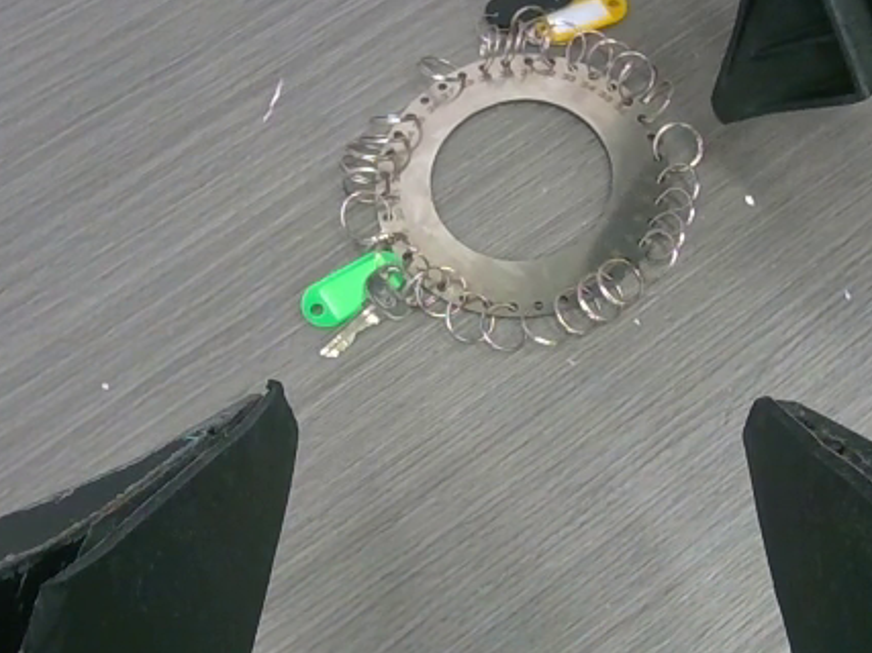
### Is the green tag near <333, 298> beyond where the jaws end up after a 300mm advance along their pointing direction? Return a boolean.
false

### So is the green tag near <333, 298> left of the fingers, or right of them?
left

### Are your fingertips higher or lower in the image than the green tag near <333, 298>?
lower

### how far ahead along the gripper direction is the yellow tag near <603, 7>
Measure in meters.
0.301m

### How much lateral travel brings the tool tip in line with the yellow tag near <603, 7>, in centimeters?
3.7cm to the right

